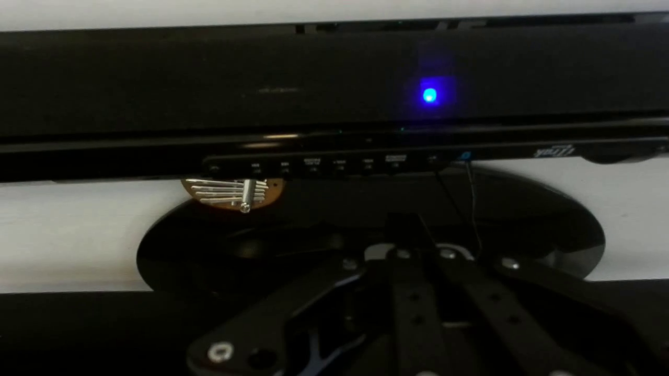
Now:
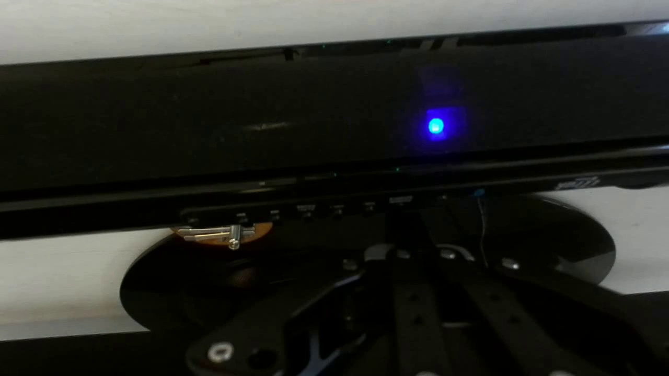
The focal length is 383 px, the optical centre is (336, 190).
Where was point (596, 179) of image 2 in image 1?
[571, 148]
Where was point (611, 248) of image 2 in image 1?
[602, 240]
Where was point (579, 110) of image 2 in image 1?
[558, 86]
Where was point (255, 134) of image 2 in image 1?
[271, 94]
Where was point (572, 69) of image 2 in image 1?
[554, 50]
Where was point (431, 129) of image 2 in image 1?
[425, 98]
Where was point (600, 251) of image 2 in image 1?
[591, 243]
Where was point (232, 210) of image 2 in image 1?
[248, 159]
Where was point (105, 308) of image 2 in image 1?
[122, 273]
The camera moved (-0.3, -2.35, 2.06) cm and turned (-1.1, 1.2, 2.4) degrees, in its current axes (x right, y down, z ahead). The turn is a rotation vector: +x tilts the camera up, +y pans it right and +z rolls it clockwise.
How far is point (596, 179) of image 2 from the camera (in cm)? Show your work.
Match in image 1: (571, 148)
Lens distortion: small
Corrected for the turn = (571, 148) rotated by (1.1, -1.2, -2.4) degrees = (559, 132)
Parallax in y = 132 - 179 = -47 px
Pixels from centre = 132 - 190 = -58 px
Depth = (focal length * move down - pixels from centre * move ahead) / parallax = (383 * (-2.35) - (-58) * 2.06) / (-47) = (-900.05 - (-119.48)) / (-47) = -780.57 / (-47) = 16.6 cm
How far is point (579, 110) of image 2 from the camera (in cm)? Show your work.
Match in image 1: (558, 86)
Lens distortion: small
Corrected for the turn = (558, 86) rotated by (1.1, -1.2, -2.4) degrees = (544, 70)
Parallax in y = 70 - 110 = -40 px
Pixels from centre = 70 - 190 = -120 px
Depth = (focal length * move down - pixels from centre * move ahead) / parallax = (383 * (-2.35) - (-120) * 2.06) / (-40) = (-900.05 - (-247.2)) / (-40) = -652.85 / (-40) = 16.3 cm
